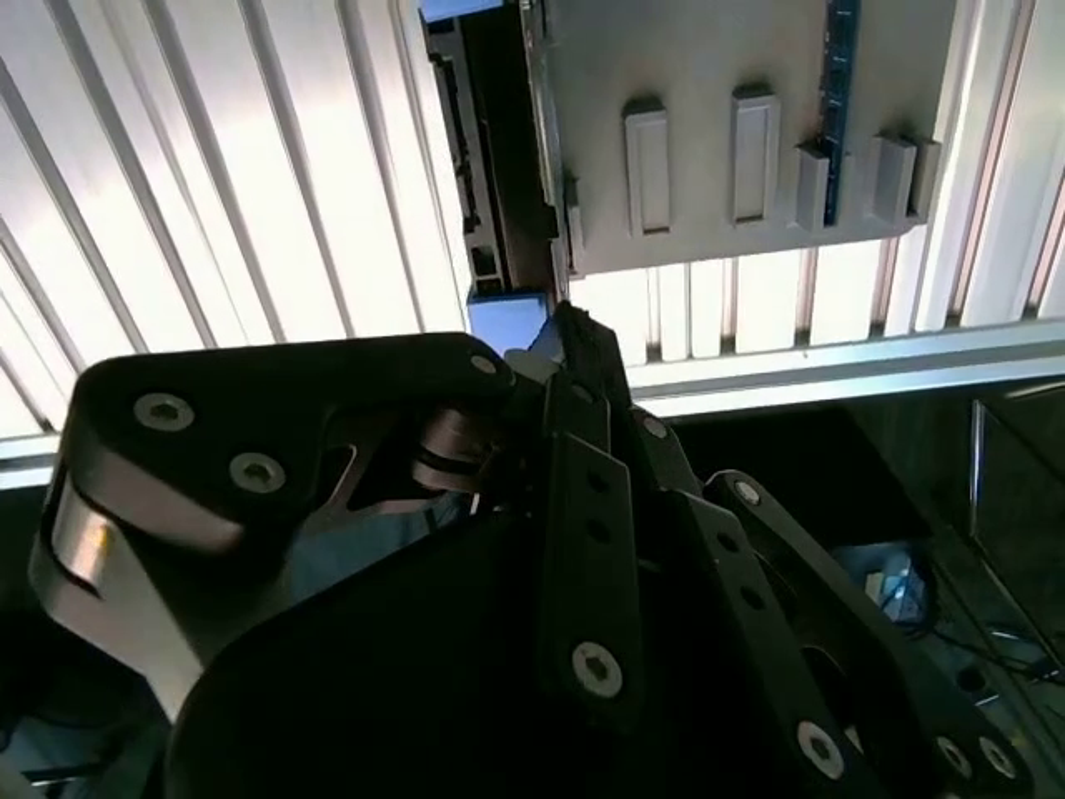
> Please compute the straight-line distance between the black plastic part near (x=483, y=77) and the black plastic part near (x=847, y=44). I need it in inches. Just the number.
7.1
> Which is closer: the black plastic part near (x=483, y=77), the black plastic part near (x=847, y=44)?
black plastic part near (x=483, y=77)
